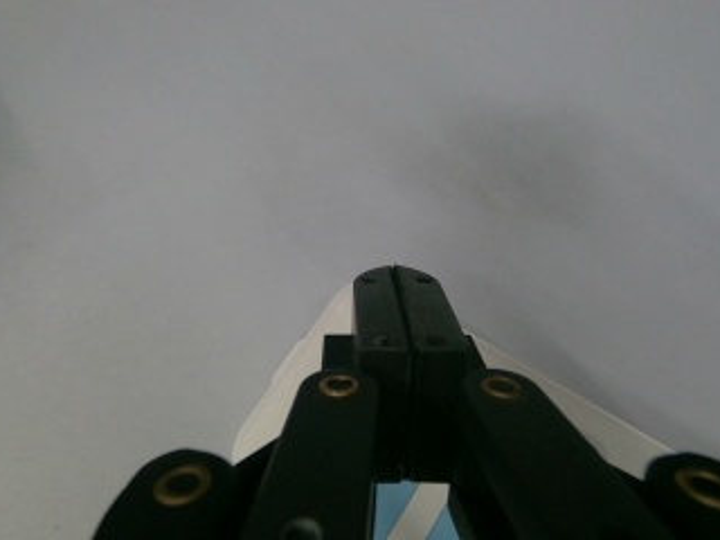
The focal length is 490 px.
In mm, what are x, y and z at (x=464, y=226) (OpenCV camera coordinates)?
(39, -16, 183)

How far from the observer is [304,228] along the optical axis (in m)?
0.193

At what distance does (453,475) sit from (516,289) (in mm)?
106

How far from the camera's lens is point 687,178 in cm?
17.8

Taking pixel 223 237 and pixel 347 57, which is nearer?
pixel 223 237

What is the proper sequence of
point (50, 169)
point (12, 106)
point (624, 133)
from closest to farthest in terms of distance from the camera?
point (624, 133) < point (50, 169) < point (12, 106)

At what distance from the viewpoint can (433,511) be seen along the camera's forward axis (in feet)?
0.394

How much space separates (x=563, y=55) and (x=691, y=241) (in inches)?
3.66

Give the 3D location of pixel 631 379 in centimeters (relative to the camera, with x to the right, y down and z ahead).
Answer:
(8.5, 3.4, 15.6)

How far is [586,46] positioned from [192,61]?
0.180 metres

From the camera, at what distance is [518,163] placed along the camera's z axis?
0.625 ft

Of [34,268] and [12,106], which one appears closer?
[34,268]

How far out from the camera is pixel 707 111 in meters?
0.187

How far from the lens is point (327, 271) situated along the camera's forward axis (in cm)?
18.4

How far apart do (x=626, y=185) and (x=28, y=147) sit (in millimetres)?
266

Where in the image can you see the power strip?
[277,403]

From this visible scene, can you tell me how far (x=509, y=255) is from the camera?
6.95 inches

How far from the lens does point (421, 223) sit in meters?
0.186
